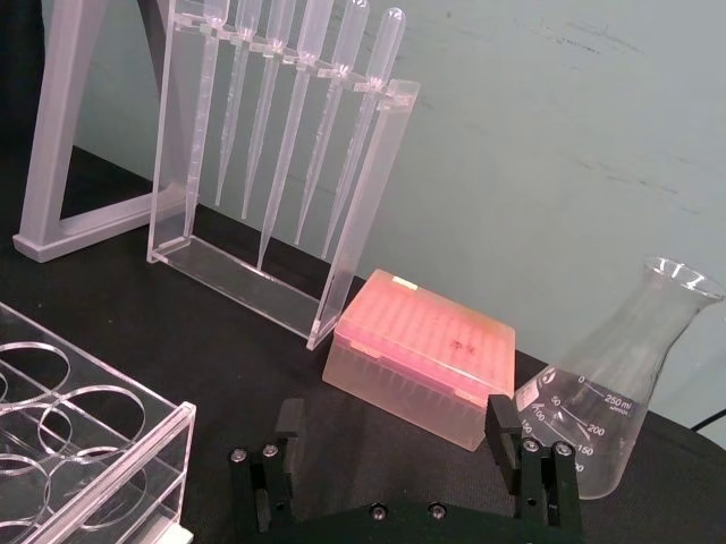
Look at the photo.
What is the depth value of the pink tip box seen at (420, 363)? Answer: 27.4 centimetres
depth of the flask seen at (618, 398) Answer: 25.3 centimetres
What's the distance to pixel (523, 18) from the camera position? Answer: 56.2 centimetres
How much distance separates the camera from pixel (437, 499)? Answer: 25.3 centimetres
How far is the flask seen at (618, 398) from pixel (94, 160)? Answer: 52.4 centimetres
